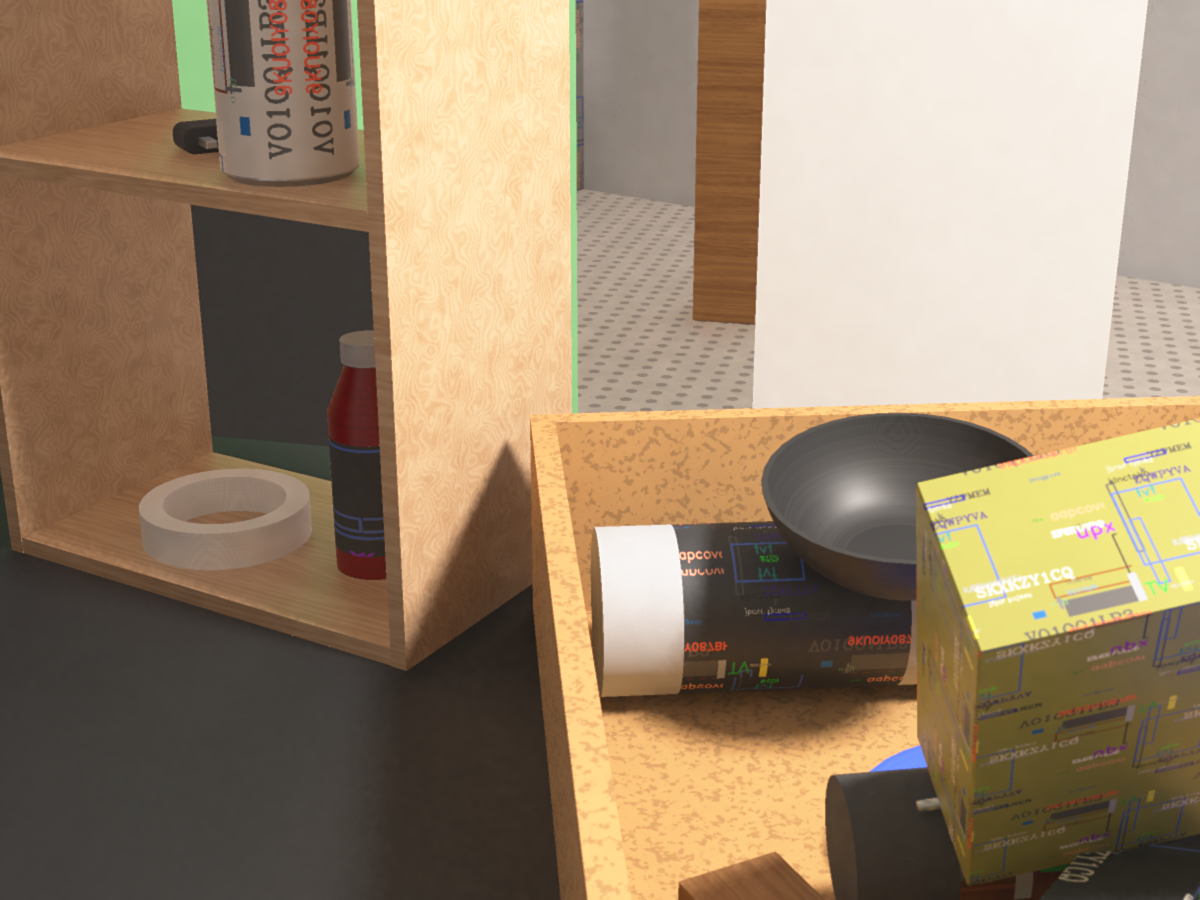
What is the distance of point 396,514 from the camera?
87.6 cm

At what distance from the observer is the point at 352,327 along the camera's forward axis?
7.065 ft

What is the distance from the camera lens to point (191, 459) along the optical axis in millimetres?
1168

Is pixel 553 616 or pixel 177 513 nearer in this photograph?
pixel 553 616

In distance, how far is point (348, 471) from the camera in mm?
968

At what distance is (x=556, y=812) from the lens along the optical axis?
29.05 inches

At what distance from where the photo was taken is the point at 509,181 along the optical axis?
0.907 metres

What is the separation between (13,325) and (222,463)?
19.8cm

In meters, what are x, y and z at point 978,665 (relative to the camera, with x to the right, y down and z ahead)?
(0.113, 0.064, 0.499)

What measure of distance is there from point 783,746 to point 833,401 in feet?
4.156

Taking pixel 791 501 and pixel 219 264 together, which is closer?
pixel 791 501

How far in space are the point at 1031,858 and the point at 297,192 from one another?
0.491 metres

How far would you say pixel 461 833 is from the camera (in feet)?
2.513

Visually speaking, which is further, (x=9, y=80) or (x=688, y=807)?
(x=9, y=80)

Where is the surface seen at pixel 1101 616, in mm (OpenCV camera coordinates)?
(148, 49, 493)

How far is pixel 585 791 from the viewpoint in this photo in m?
0.581

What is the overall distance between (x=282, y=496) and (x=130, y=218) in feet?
0.673

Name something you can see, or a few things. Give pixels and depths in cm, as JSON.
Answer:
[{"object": "bowl", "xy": [870, 491], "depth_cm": 86.8}]
